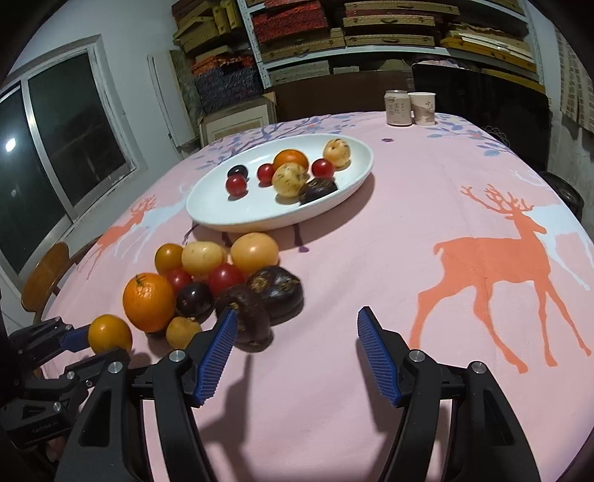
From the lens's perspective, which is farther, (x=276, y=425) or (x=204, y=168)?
(x=204, y=168)

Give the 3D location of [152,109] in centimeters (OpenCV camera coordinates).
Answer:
(-100.5, -98.8, 109.4)

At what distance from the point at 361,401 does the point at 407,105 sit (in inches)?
22.62

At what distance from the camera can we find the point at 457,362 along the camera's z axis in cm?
10.1

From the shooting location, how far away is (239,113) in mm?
1310

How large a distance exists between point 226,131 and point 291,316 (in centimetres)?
162.3

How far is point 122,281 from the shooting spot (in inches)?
9.26

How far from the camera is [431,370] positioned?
0.065 meters

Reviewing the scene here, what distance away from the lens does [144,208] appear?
392mm

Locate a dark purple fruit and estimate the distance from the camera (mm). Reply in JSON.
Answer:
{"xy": [249, 315], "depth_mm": 131}

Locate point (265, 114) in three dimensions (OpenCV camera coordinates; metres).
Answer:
(-0.217, -0.893, 1.269)

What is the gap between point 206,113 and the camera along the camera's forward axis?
1.503 meters

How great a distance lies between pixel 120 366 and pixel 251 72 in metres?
1.751

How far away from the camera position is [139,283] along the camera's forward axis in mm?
134

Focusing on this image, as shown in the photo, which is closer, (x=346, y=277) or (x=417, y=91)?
(x=346, y=277)

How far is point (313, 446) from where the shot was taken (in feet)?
0.292

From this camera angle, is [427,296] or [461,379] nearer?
[461,379]

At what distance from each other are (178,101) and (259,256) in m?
1.788
